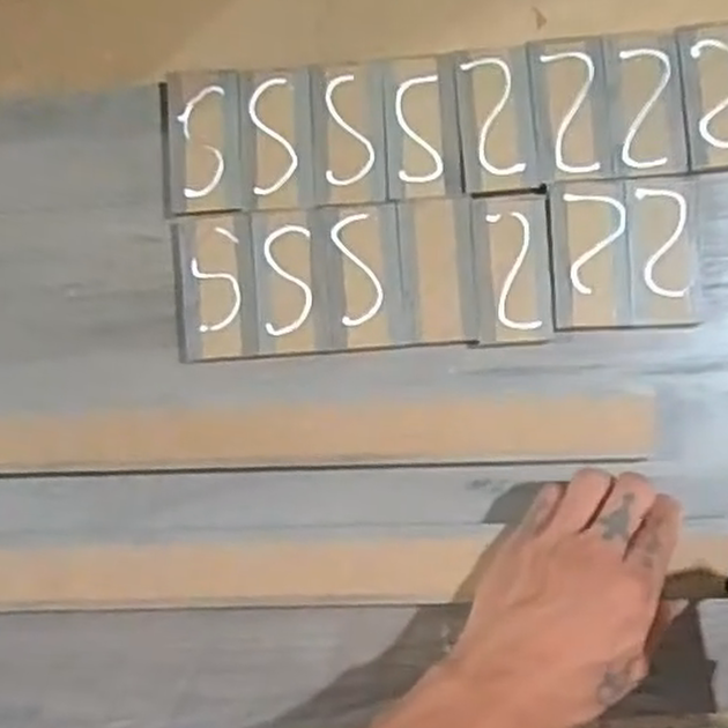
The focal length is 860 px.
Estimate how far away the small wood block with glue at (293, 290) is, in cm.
46.9
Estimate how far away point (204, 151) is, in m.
0.476
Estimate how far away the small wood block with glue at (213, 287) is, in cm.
47.7
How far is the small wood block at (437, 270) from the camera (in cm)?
46.9
